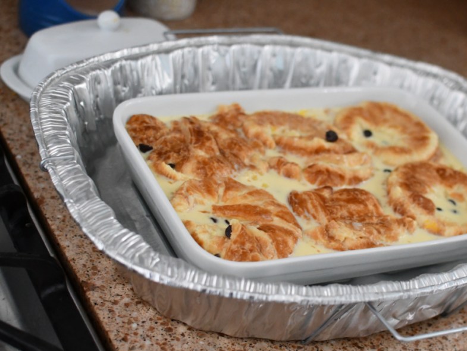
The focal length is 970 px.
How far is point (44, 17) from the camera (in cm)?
84.2
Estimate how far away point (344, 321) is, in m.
0.621
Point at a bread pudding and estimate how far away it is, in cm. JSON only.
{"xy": [311, 180], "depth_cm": 71.3}
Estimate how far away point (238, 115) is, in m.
0.755
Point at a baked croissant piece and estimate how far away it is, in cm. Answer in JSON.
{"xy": [236, 220], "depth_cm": 64.6}
